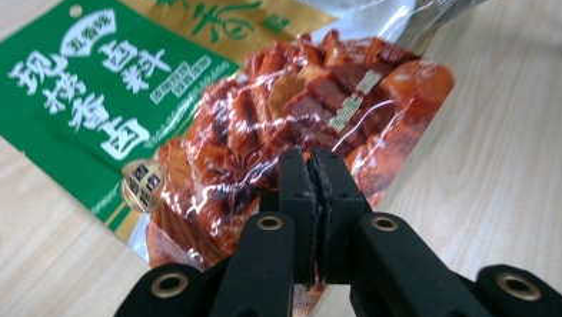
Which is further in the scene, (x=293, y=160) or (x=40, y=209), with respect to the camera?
(x=40, y=209)

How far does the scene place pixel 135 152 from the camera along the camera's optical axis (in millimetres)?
152

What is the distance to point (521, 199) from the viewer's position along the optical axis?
16.3 cm

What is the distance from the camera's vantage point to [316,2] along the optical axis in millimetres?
183

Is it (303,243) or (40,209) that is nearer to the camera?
(303,243)

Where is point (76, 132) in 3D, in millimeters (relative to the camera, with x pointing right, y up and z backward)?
(-107, 14, -160)

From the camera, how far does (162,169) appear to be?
0.147m

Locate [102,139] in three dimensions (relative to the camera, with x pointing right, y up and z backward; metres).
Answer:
(-0.091, 0.010, -0.157)

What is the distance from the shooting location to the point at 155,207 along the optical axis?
0.468 ft

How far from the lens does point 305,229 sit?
0.254 feet

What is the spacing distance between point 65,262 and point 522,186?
0.230m

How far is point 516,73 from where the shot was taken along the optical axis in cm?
21.3

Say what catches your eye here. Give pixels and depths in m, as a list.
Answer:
- spice packet (213, 119): 0.156 m

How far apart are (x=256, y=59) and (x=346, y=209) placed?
4.51 inches

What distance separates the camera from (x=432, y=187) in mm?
164

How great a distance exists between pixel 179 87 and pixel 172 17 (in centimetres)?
5.6

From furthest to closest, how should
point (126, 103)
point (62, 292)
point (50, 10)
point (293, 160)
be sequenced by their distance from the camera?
point (50, 10)
point (126, 103)
point (62, 292)
point (293, 160)

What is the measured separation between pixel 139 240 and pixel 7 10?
0.209 meters
